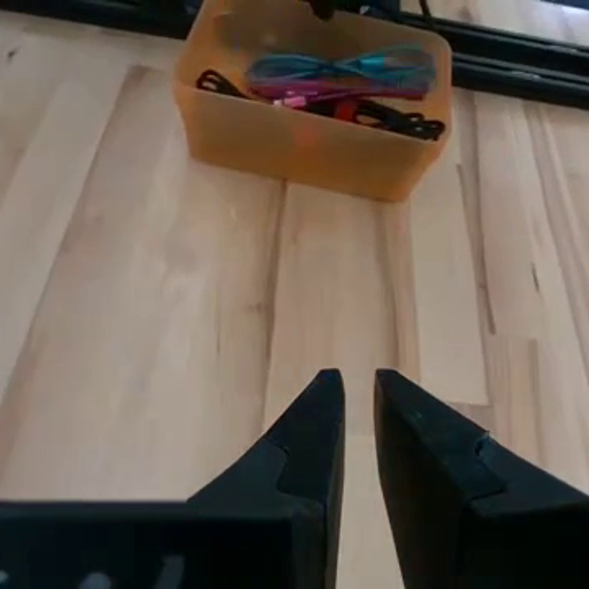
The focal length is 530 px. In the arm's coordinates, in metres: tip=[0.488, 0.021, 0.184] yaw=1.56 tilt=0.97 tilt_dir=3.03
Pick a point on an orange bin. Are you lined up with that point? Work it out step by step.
Orange bin: pixel (249, 136)
Going straight down, the gripper lands at: (277, 548)
Error right in the picture ≈ -0.035 m
Error up in the picture ≈ 0.243 m
Picture right, in the arm's axes = (cos(yaw), sin(yaw)) = (cos(1.56), sin(1.56)) = (0.011, 1.000)
Picture up, in the arm's axes = (-sin(yaw), cos(yaw)) = (-1.000, 0.011)
Move = error right × picture right + error up × picture up = -0.035 × (0.011, 1.000) + 0.243 × (-1.000, 0.011) = (-0.243, -0.032) m
Target = tip + move = (0.488, 0.021) + (-0.243, -0.032) = (0.245, -0.011) m
Distance to move = √((-0.243)² + (-0.032)²) = 0.245 m
Lined up (within 0.02 m)? 0.245 ≥ 0.02, so no
